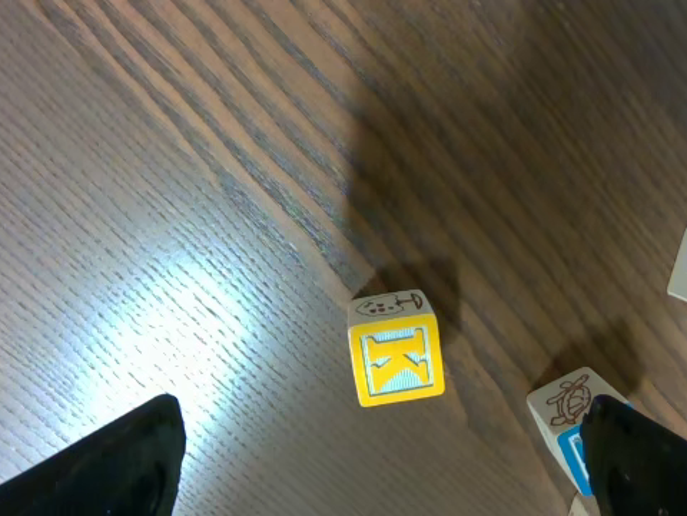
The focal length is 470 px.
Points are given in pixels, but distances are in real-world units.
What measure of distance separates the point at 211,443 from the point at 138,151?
0.388 ft

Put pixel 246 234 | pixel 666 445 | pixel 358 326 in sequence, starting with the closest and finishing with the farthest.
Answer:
pixel 666 445 < pixel 358 326 < pixel 246 234

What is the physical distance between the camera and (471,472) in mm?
197

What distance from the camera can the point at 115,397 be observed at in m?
0.191

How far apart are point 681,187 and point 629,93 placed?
0.043 metres

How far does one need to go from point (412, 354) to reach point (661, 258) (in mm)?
113

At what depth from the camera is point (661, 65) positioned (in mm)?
162

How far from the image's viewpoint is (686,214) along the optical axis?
17.4 cm

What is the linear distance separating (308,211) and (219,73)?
0.185ft

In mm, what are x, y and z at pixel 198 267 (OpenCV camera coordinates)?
(-54, 4, 179)

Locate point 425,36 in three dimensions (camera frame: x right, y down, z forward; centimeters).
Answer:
(2.9, -7.8, 16.1)

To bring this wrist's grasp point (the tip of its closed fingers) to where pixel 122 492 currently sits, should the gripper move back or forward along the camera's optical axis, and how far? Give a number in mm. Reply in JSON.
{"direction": "back", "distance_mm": 17}

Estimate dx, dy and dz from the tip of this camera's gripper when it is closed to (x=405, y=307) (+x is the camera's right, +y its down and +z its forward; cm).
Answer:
(1.5, -1.7, 6.6)

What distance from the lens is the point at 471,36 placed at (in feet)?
0.529

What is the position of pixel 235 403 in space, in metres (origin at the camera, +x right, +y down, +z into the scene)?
(-0.043, 0.059, 0.191)

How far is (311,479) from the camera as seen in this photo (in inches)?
7.81

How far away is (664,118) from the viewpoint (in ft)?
0.546

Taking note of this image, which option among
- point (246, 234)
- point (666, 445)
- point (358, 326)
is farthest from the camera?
point (246, 234)

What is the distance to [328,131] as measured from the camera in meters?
0.169

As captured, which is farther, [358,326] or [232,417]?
[232,417]

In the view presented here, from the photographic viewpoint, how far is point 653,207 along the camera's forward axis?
0.173 metres

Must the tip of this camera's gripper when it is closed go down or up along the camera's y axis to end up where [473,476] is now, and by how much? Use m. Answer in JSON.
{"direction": "down", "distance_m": 0.061}

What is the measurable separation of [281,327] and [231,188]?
5.6 centimetres

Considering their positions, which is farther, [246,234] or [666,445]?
[246,234]

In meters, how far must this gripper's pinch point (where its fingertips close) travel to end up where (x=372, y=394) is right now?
0.063

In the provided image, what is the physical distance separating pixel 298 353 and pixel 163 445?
0.098 m

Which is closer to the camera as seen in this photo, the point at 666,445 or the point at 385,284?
the point at 666,445
